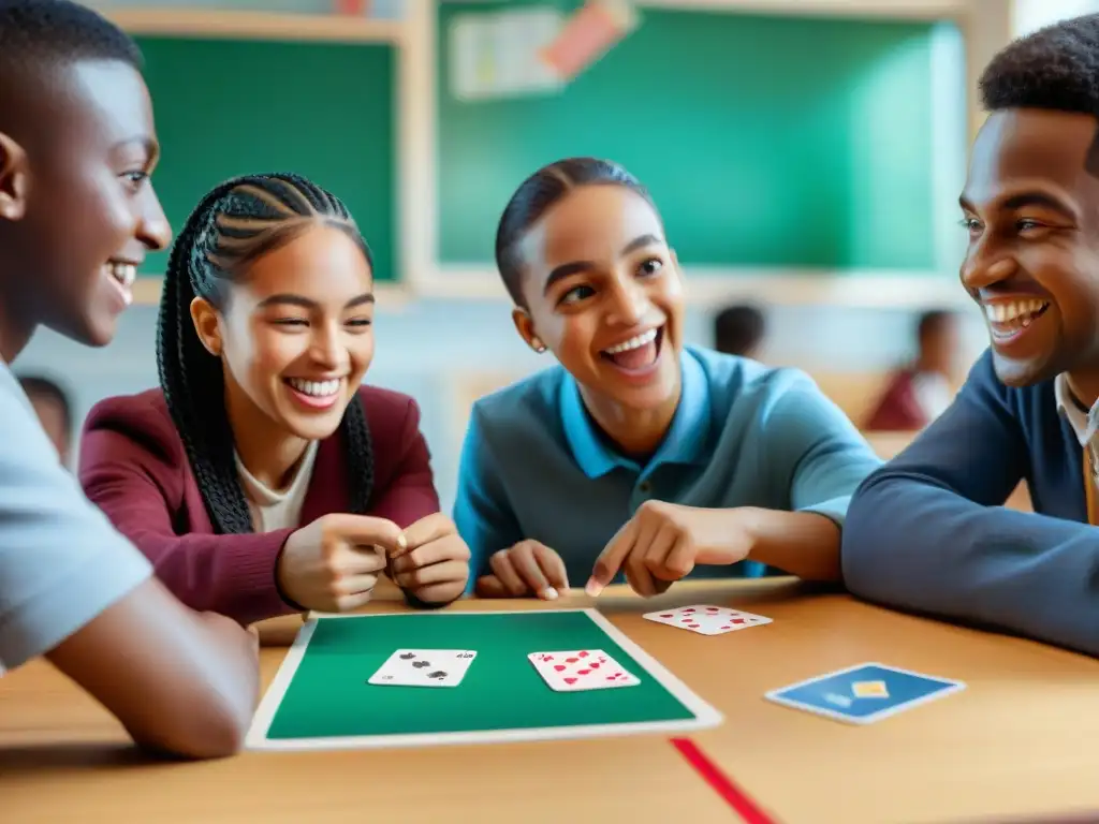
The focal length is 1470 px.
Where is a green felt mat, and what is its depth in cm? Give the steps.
Pixel: (470, 705)
Edge pixels: (269, 689), (707, 705)
Span in pixels = √((707 - 269)² + (705 - 689)²) = 438 px
Actual span ≈ 27.1 cm
Depth = focal length · actual span / span in pixels = 1470 · 27.1 / 438 = 91.0 cm
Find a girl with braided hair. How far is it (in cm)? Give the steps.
Pixel: (272, 421)
Edge pixels: (232, 180), (302, 608)
Span in pixels = √((302 - 232)² + (608 - 180)²) = 434 px
Actual span ≈ 34.8 cm
Depth = focal length · actual span / span in pixels = 1470 · 34.8 / 434 = 117.9 cm
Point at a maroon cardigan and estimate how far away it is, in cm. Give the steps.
Pixel: (178, 512)
Edge pixels: (96, 502), (431, 486)
Span in pixels = √((431 - 96)² + (502 - 486)²) = 335 px
Actual span ≈ 27.0 cm
Depth = focal length · actual span / span in pixels = 1470 · 27.0 / 335 = 118.5 cm
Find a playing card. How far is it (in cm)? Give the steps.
Pixel: (865, 692)
Edge pixels: (764, 696), (964, 686)
Span in pixels = √((964 - 764)² + (696 - 686)²) = 200 px
Actual span ≈ 12.3 cm
Depth = focal length · actual span / span in pixels = 1470 · 12.3 / 200 = 90.4 cm
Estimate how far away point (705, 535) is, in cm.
114.2
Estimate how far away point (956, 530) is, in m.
1.09
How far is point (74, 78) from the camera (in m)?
0.87
